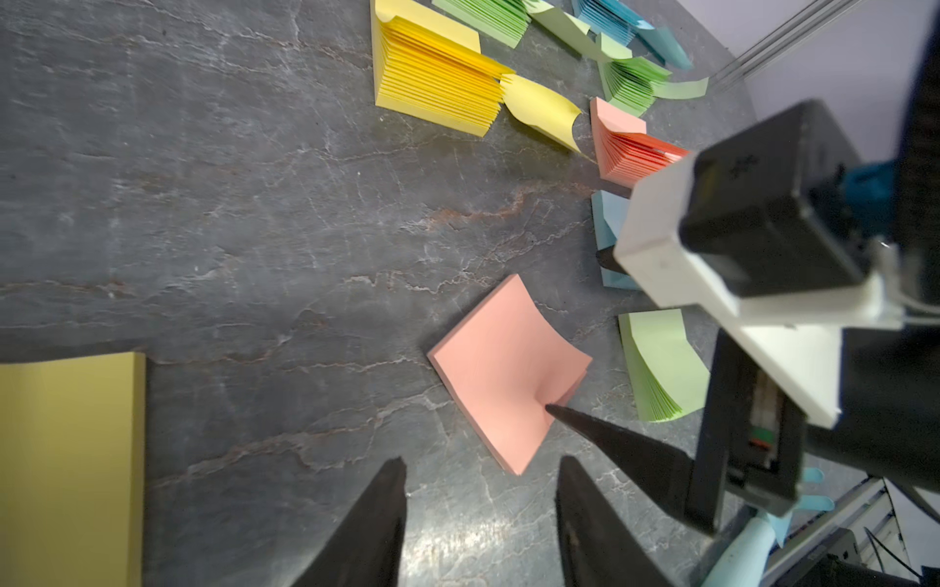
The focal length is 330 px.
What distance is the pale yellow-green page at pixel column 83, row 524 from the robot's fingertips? ~11.9 cm
